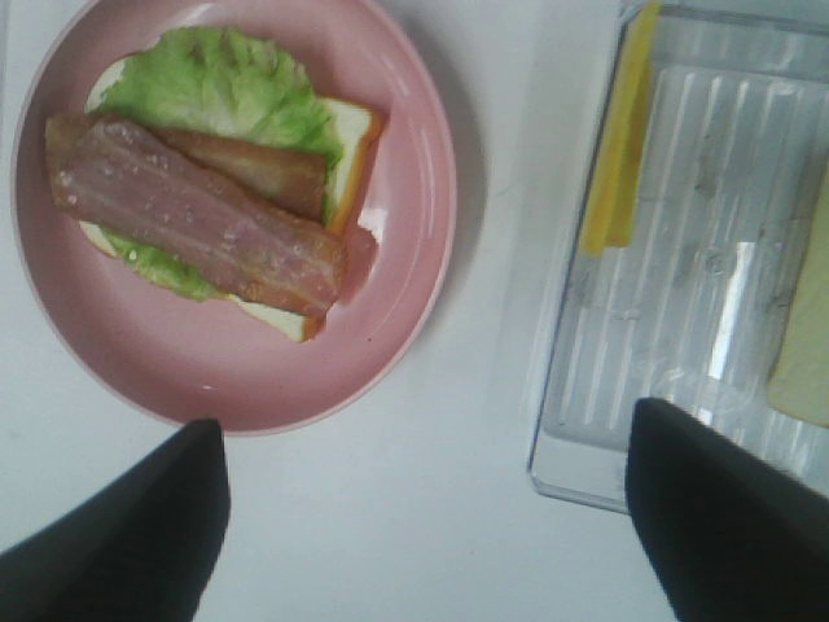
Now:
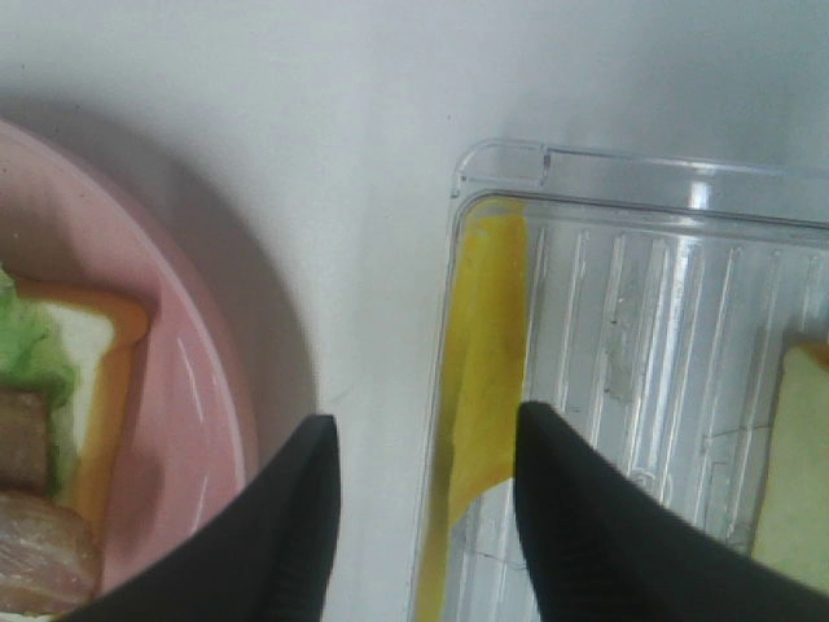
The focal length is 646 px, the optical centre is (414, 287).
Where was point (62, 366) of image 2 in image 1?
[334, 142]
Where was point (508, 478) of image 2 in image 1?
[620, 248]
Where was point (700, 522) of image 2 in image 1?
[755, 285]
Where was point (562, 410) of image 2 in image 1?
[664, 201]
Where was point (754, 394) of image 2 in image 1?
[802, 194]
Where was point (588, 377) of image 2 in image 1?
[684, 179]
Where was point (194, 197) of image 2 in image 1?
[416, 42]
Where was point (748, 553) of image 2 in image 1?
[790, 306]
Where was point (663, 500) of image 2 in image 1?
[731, 269]
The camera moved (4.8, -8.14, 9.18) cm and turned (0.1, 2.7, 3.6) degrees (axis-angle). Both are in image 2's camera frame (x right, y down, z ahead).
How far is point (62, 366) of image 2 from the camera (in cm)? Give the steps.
Same point in image 1: (334, 142)
Lens distortion: small
With the camera's turn undone = (334, 142) rotated by (-0.1, -2.7, -3.6) degrees = (294, 148)
Shift in x = 294 − 62 = 232 px
Pixels from centre = 294 − 414 = -120 px
Depth = (focal length × move right − pixels from centre × move ahead) ÷ shift = (646 × 4.8 − (-120) × 9.18) ÷ 232 = (3100.8 − (-1101.6)) ÷ 232 = 4202.4 ÷ 232 = 18.1 cm
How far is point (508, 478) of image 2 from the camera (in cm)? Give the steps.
Same point in image 1: (620, 248)
Lens distortion: small
With the camera's turn undone = (620, 248) rotated by (-0.1, -2.7, -3.6) degrees = (584, 238)
Shift in y = 238 − 478 = -240 px
Pixels from centre = 238 − 287 = -49 px
Depth = (focal length × move down − pixels from centre × move ahead) ÷ shift = (646 × (-8.14) − (-49) × 9.18) ÷ (-240) = (-5258.44 − (-449.82)) ÷ (-240) = -4808.62 ÷ (-240) = 20.0 cm
